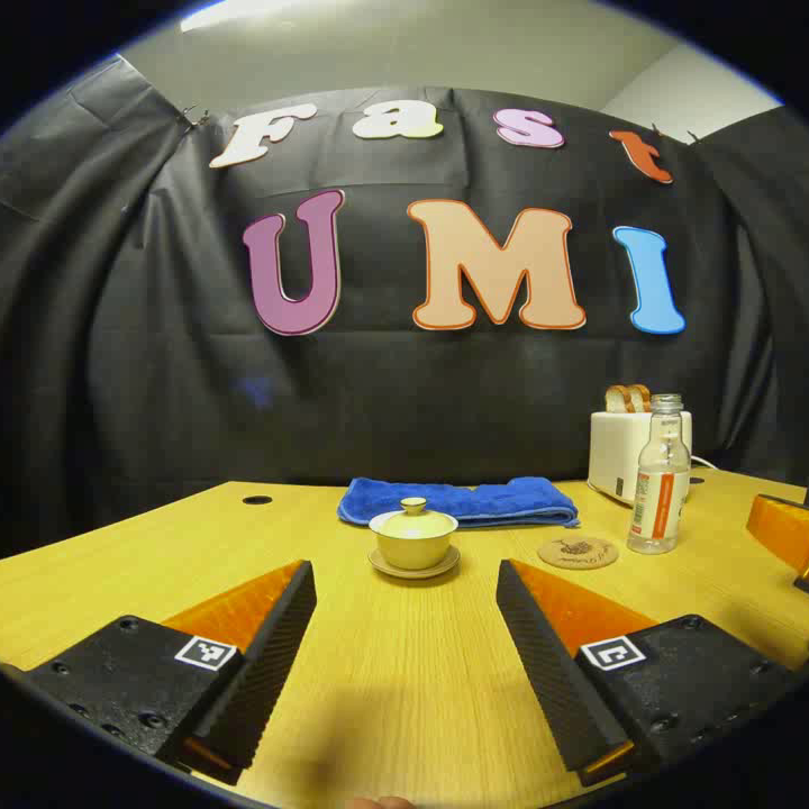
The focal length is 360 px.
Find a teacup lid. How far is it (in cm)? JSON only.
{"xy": [415, 524], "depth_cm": 31.6}
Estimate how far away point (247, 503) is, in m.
0.542
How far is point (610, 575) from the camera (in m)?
0.266
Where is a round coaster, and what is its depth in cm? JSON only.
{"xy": [570, 552], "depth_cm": 33.0}
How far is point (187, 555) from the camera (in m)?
0.309
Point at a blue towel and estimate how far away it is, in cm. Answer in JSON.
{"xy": [525, 501], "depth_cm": 44.9}
